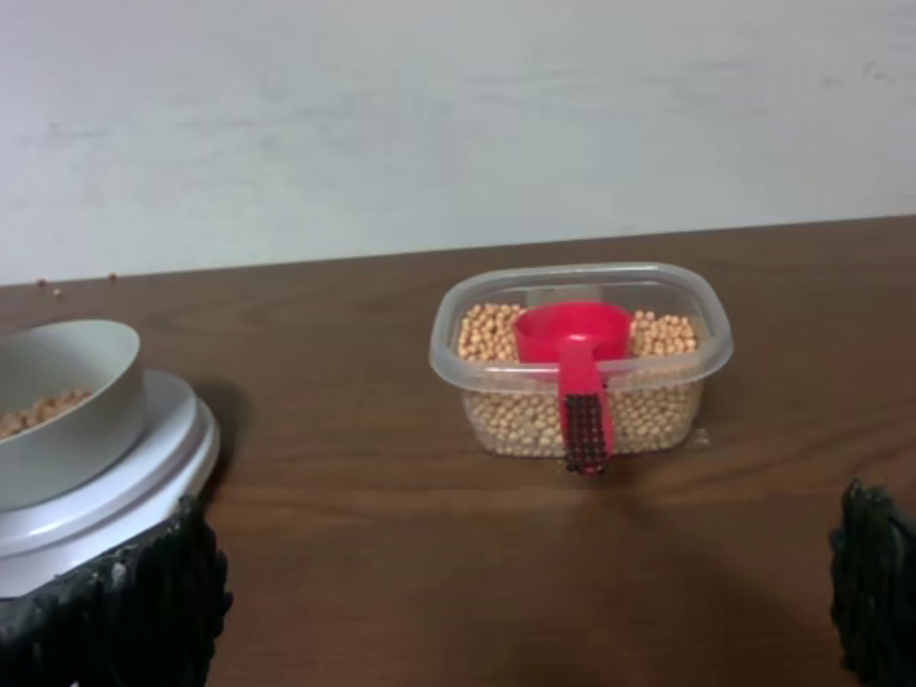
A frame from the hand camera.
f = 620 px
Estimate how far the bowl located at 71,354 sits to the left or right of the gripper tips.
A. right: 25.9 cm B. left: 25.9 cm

B

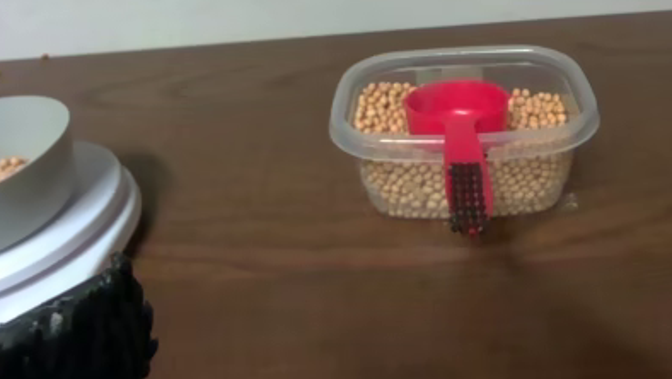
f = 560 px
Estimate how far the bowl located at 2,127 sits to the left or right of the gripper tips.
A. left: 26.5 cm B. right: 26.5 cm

A

